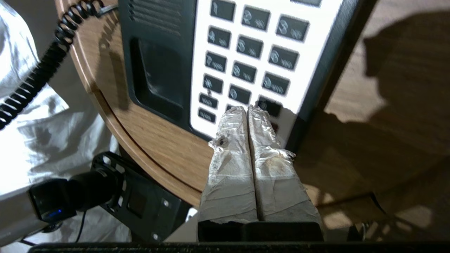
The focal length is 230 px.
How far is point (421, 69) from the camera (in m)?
0.119
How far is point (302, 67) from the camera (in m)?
0.110
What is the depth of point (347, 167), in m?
0.159
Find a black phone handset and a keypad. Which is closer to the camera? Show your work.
Black phone handset: pixel (13, 103), depth ≈ 20.3 cm
Keypad: pixel (244, 71), depth ≈ 12.4 cm
Depths: 12.4 < 20.3
Answer: keypad
